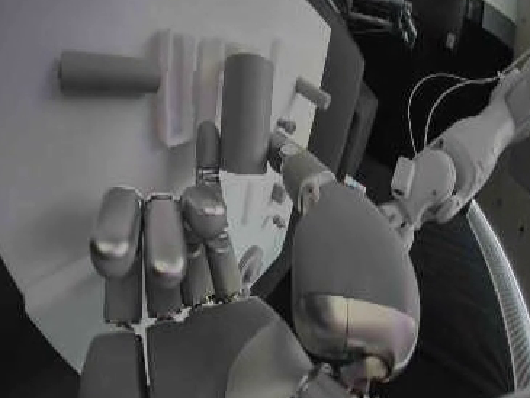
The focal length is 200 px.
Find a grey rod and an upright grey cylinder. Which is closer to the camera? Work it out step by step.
Grey rod: pixel (103, 70), depth ~ 7.0 cm
Upright grey cylinder: pixel (246, 106), depth ~ 11.5 cm
Comparison: 7.0 < 11.5
Closer: grey rod
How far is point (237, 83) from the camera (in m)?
0.112
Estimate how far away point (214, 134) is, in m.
0.129
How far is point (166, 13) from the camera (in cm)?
9.0
